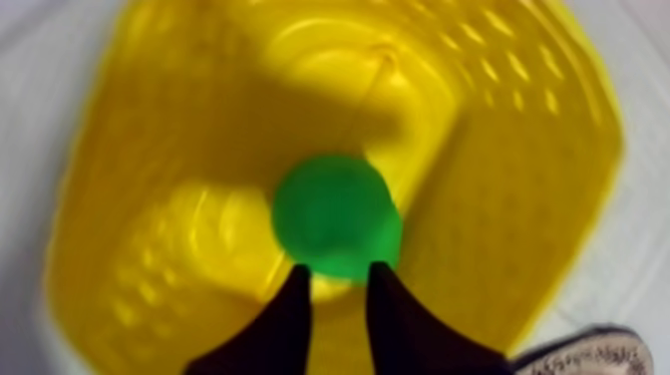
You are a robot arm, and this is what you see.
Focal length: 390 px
the spot at (517, 217) or the spot at (443, 210) nearer to camera
the spot at (517, 217)
Checking: how far is the spot at (265, 247) from my camera right now (centimetres)? Roughly is fine.
about 24 cm
i need the depth for the spot at (489, 137)
(in centimetres) Roughly is fine.
about 20 cm
Distance of the spot at (517, 217) relative to the spot at (288, 70) (centimetres)? Roughly is fine.
about 15 cm
Depth of the spot at (288, 70) from the viewer (centimetres)? Roughly is fine.
about 22 cm
distance from camera to the spot at (108, 41) (centimetres)? Roughly is fine.
about 21 cm
What distance separates the spot at (415, 209) from the camera (centimetres)? Roughly is fine.
about 23 cm
Distance between the spot at (443, 210) and the spot at (415, 209) please
(in centimetres) Roughly is fine.
about 2 cm
